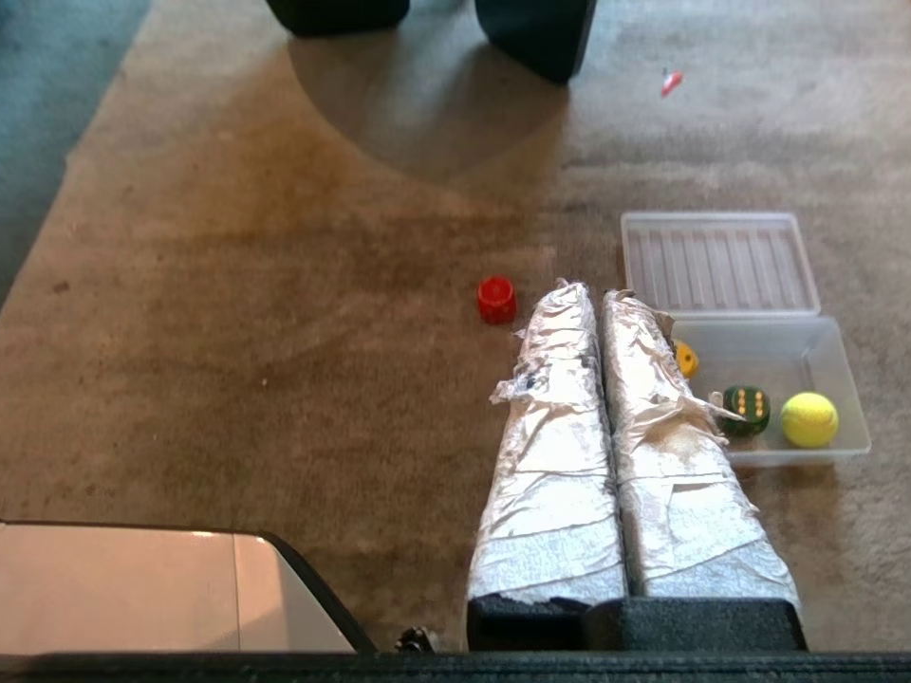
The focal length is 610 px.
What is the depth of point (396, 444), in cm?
78.0
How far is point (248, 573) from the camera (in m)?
0.468
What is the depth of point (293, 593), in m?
0.464
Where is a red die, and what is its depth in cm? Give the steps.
Position in the image: (497, 300)
Opposite edges: (497, 275), (497, 324)
Apparent size = 324 - 275 = 49 px
Real size ≈ 6.8 cm
Depth = focal length · real size / apparent size = 610 · 6.8 / 49 = 84.7 cm
